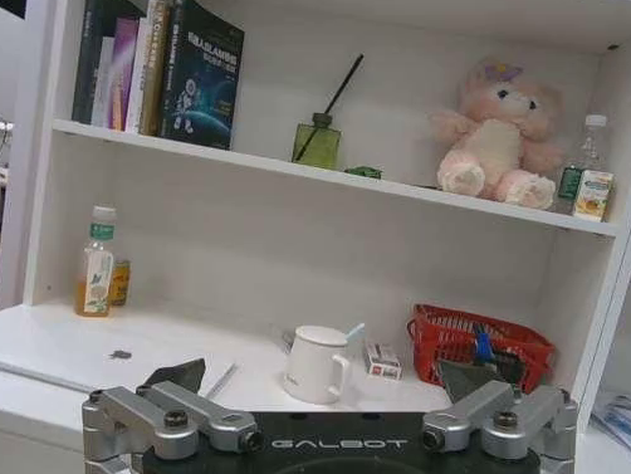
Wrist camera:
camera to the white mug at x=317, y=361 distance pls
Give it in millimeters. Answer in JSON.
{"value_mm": 709}
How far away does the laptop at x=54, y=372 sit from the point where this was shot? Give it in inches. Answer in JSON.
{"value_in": 25}
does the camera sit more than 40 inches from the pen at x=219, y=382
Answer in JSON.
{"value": false}
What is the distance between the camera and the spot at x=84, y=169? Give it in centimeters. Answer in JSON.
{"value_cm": 97}
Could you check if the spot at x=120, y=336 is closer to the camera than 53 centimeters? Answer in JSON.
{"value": false}
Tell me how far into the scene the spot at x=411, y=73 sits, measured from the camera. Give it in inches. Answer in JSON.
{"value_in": 40}
